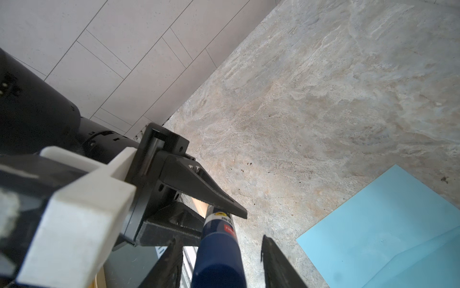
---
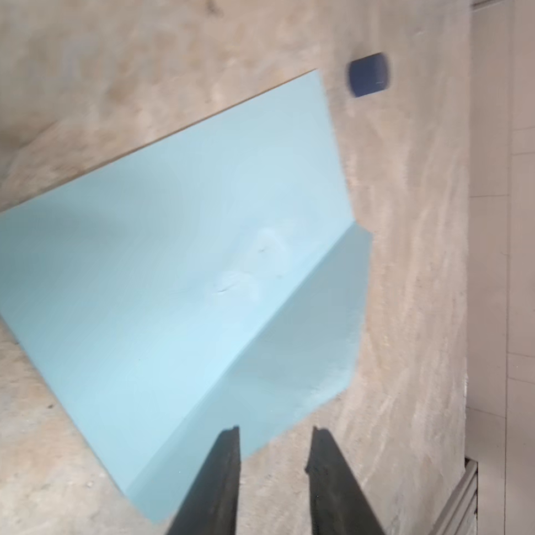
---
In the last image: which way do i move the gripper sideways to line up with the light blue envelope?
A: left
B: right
A
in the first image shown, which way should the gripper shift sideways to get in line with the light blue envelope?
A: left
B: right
B
